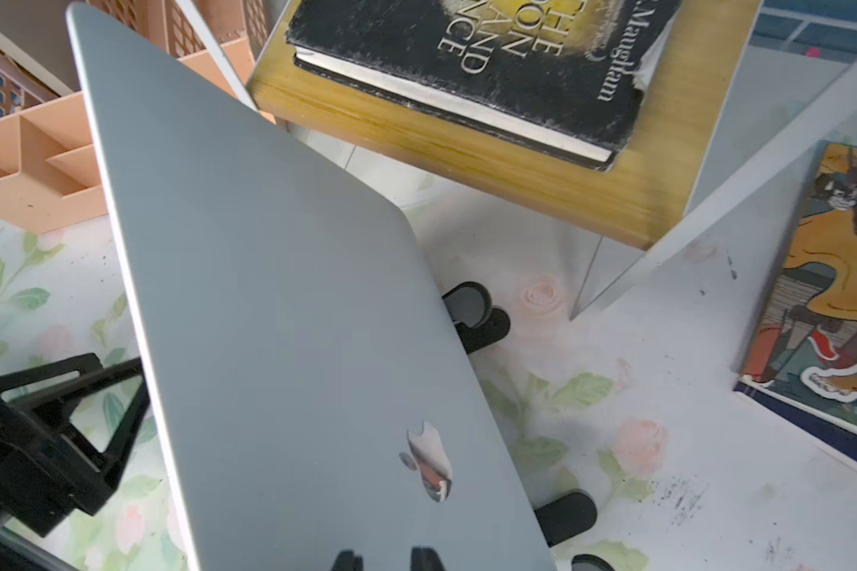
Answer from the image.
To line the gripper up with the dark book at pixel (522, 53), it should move 8.6 cm to the right and 12.3 cm up.
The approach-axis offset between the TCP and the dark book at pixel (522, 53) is 22.6 cm.
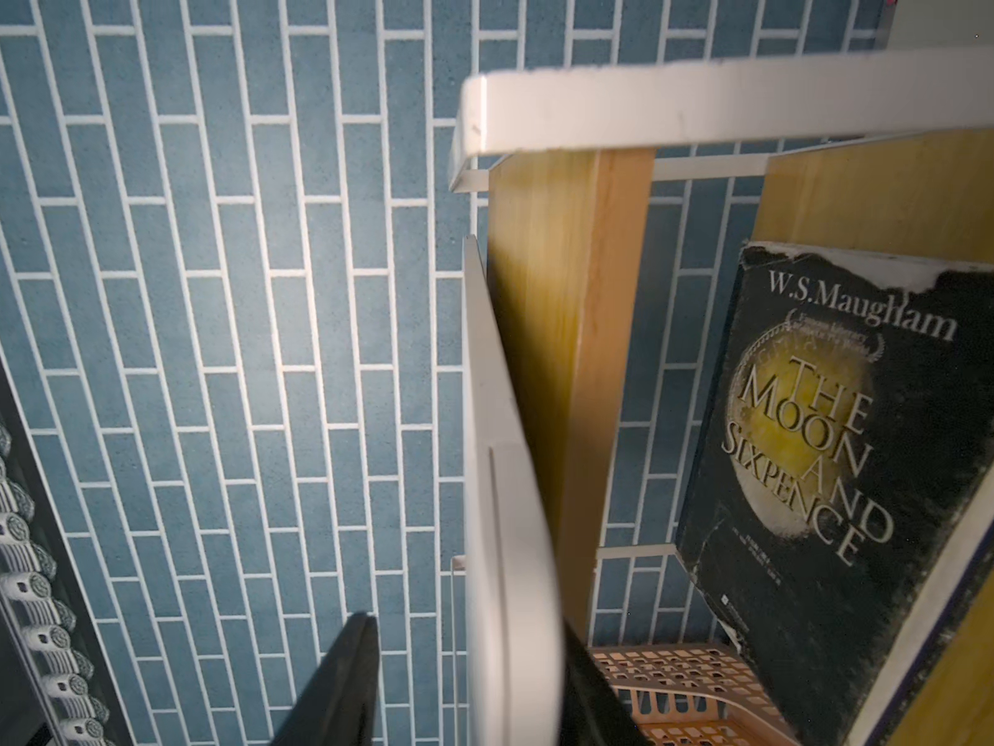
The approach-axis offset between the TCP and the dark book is 8.8 cm.
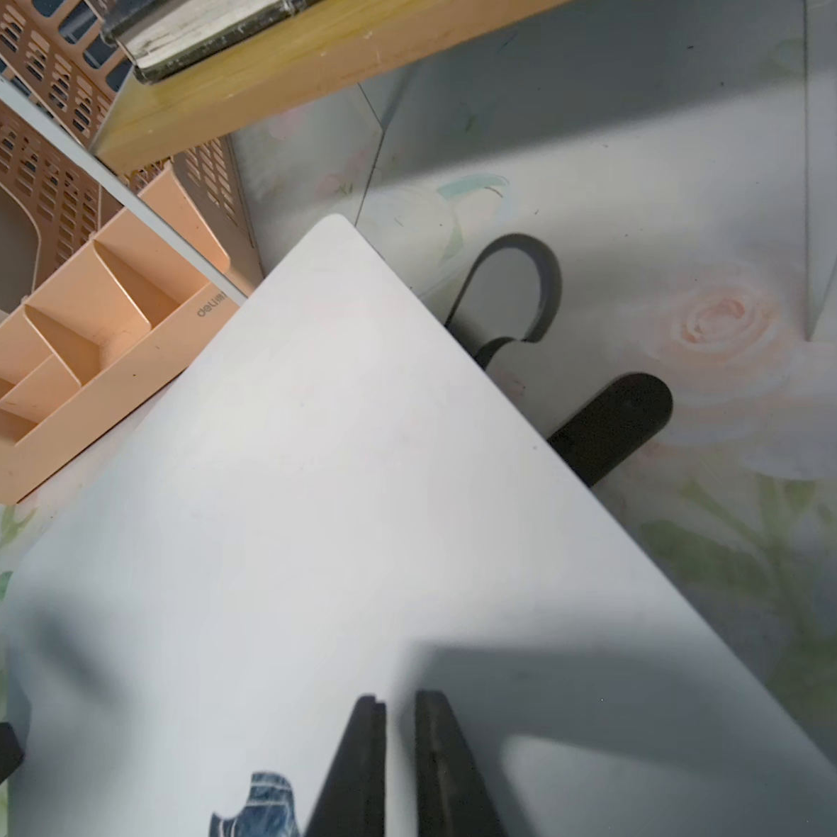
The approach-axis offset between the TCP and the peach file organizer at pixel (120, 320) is 35.3 cm.
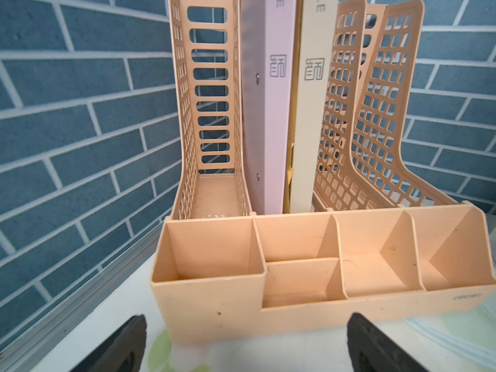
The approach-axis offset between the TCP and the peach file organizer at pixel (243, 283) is 5.1 cm.
